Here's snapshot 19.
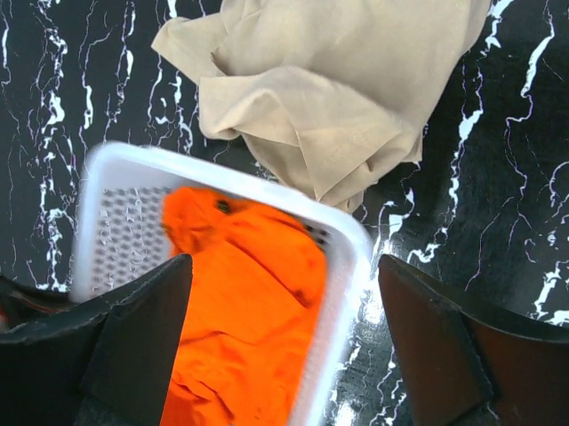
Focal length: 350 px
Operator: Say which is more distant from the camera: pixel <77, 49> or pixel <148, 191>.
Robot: pixel <77, 49>
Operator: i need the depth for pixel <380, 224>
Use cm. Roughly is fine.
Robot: 35 cm
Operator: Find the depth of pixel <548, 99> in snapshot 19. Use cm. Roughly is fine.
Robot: 29 cm
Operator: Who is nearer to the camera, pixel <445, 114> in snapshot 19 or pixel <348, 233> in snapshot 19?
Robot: pixel <348, 233> in snapshot 19
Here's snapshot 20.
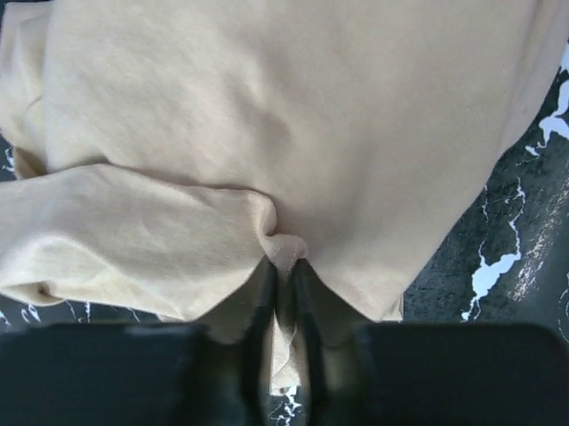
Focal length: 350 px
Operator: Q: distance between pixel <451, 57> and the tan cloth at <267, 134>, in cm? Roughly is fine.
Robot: 6 cm
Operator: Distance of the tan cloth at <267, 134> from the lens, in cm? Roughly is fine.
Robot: 12 cm
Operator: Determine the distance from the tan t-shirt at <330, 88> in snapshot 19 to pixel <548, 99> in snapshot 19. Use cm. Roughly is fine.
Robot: 18 cm
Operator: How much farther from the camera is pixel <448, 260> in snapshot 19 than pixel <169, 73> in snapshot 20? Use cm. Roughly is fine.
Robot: 22 cm
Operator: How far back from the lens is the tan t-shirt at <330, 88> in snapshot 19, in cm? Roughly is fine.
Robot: 28 cm
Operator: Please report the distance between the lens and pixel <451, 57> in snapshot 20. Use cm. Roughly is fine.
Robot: 10 cm
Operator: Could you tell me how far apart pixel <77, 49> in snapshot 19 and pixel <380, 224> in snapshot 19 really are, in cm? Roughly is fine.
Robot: 41 cm
